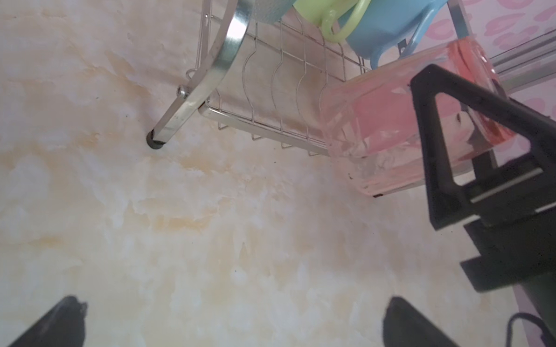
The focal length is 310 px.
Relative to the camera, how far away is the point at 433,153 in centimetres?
17.9

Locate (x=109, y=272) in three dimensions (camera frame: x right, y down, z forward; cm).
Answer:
(-12.3, 6.6, 21.8)

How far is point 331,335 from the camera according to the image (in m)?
0.35

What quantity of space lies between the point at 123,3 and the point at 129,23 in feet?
0.07

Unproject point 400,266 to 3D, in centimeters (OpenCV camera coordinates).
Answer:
(15.4, 11.0, 45.4)

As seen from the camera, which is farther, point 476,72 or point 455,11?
point 455,11

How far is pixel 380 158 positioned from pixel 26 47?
0.880 feet

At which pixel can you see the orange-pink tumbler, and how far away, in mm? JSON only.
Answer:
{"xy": [375, 128], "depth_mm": 213}

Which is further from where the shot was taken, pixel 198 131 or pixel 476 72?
pixel 198 131

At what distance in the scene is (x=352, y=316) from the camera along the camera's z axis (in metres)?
0.37

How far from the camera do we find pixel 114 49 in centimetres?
25.0

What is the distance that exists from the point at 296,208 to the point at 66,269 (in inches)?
8.79

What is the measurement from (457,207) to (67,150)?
0.808 feet

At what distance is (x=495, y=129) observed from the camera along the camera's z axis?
7.17 inches

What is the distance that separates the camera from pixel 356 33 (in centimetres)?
38.9

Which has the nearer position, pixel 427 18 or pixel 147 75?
pixel 147 75

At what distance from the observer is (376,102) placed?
212 mm

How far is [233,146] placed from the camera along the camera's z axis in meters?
0.32
